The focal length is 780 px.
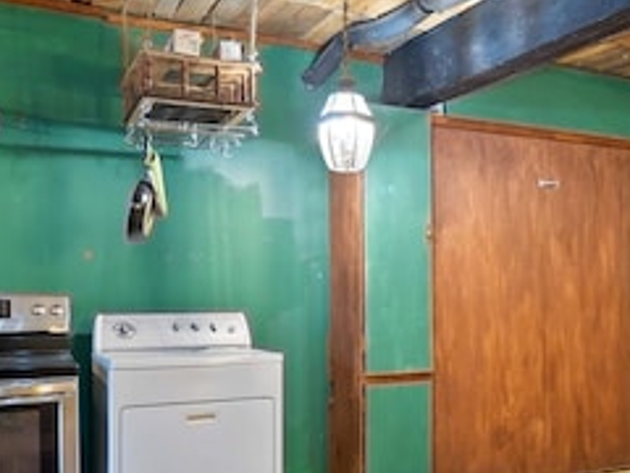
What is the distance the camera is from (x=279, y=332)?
433cm

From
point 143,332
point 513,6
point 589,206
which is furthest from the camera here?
point 589,206

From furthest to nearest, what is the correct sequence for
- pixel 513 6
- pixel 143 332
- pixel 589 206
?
pixel 589 206
pixel 143 332
pixel 513 6

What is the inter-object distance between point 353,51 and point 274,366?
1.76 metres

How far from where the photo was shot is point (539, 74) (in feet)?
15.4

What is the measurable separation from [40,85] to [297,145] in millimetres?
1243

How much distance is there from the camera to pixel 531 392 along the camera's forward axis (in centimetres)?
447

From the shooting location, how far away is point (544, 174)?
4.68m

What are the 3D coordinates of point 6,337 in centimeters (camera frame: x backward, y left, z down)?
(-373, 133, 47)

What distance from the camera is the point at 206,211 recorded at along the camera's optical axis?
13.9 ft

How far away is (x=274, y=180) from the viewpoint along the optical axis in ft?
14.3

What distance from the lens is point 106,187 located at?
13.4 ft

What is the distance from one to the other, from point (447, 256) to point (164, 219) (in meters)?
1.52

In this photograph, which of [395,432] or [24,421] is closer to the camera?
[24,421]

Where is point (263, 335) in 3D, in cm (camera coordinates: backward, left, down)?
(-429, 25, 55)

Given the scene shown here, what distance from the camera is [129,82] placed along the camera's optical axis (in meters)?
3.69

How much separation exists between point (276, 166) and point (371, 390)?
130cm

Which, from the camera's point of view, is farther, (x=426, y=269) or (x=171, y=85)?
(x=426, y=269)

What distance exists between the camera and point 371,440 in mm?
4075

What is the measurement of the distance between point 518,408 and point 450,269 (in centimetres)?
94

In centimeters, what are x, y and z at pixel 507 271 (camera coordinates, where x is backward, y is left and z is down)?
(-452, -116, 21)

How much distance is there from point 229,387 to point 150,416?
35 cm
